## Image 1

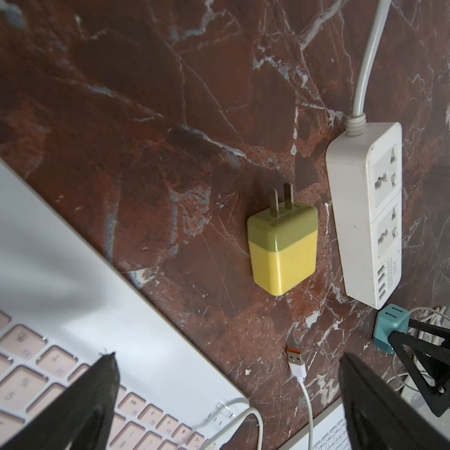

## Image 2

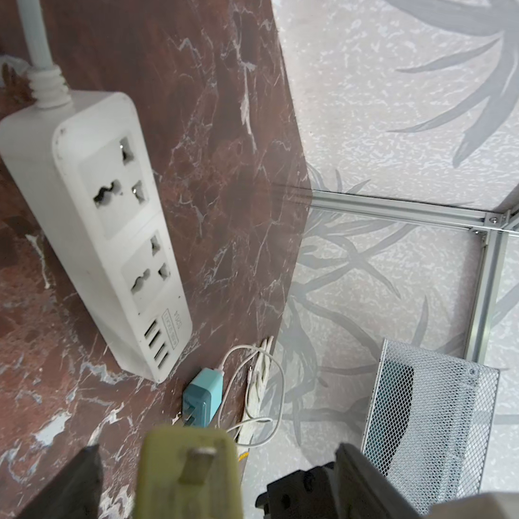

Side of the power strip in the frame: left.
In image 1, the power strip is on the right.
